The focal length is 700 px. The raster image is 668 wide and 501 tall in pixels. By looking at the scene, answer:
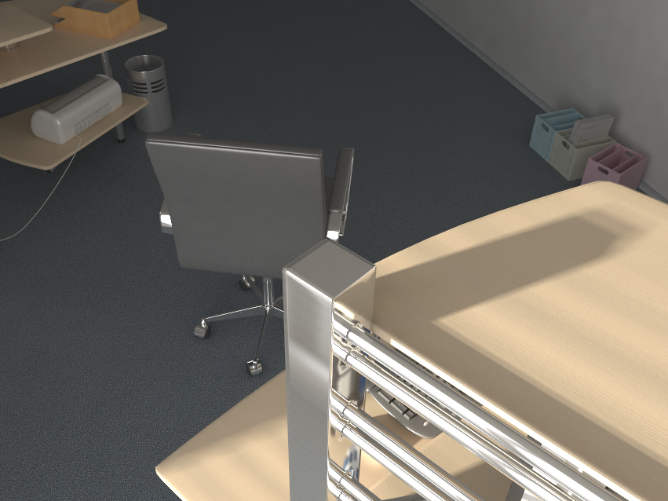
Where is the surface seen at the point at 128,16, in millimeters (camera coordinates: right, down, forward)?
(-939, -1070, 3174)

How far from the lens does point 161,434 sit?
94.9 inches

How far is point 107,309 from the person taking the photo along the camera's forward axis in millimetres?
2855

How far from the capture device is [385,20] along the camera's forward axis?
520 centimetres

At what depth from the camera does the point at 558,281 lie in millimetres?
867

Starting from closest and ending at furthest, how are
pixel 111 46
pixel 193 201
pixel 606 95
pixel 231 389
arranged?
1. pixel 193 201
2. pixel 231 389
3. pixel 111 46
4. pixel 606 95

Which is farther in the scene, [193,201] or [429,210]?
[429,210]

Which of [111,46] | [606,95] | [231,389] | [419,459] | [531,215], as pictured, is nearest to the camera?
[419,459]

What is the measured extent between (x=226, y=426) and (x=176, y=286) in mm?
1478

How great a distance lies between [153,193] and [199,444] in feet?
7.03

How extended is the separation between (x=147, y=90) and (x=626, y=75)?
8.22ft

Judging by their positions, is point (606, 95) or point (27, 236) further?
point (606, 95)

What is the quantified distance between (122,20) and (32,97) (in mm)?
1338

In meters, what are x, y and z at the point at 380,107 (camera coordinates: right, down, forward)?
(0.28, -0.86, 4.18)

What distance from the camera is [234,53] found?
4.70m

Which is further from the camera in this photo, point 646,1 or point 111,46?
point 646,1

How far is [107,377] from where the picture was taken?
2.59 metres

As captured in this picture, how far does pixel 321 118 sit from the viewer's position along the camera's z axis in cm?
407

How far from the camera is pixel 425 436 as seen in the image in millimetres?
1544

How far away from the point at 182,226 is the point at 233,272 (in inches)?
9.4

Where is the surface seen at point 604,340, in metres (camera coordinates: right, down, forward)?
(0.31, 0.10, 0.79)

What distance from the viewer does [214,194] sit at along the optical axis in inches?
80.8

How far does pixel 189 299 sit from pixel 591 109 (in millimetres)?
2449
